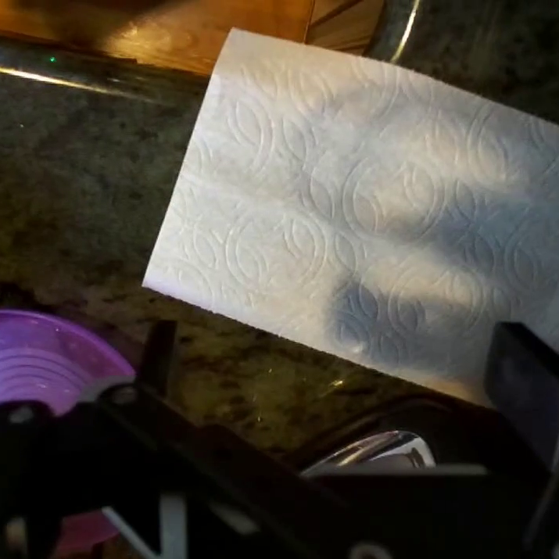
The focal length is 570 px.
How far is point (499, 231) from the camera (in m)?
0.340
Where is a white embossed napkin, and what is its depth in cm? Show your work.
Position in the image: (395, 216)
Endpoints: (372, 367), (470, 94)
Size in the image = √((470 − 372)² + (367 − 94)²) = 290 px
True size ≈ 17.6 cm
Distance from the camera = focal length × true size / size in the image = 570 × 17.6 / 290 = 34.6 cm
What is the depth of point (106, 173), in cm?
34.3
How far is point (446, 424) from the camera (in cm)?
38.1
